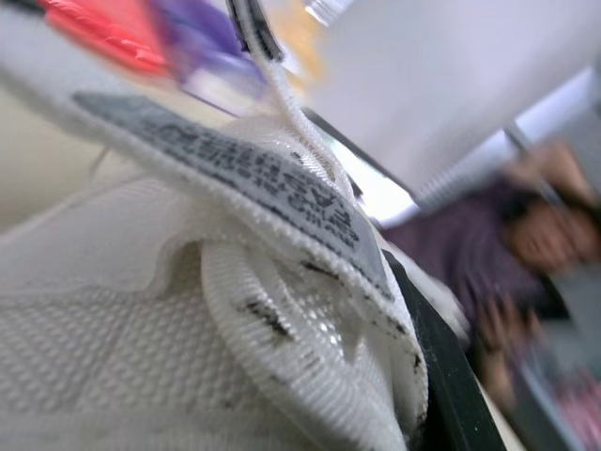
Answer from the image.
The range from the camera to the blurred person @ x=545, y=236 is 894 mm.
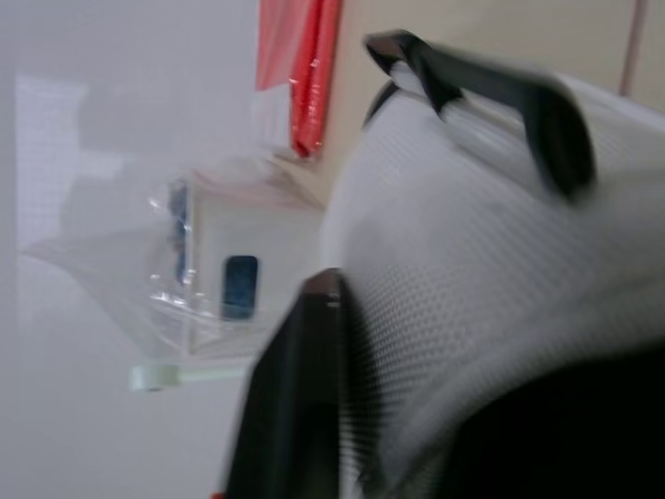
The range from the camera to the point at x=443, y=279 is 65 mm.
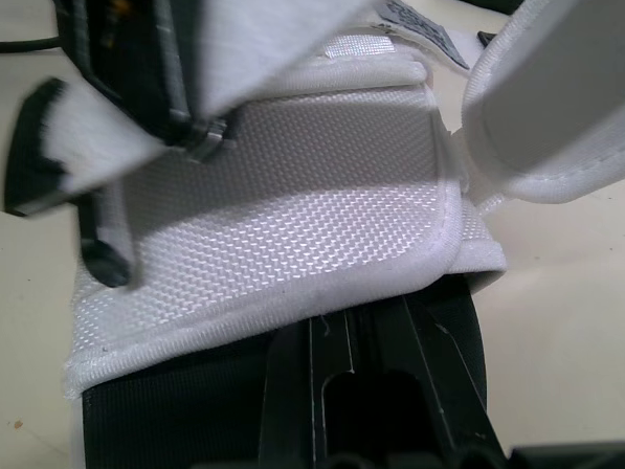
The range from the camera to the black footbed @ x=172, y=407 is 78 mm.
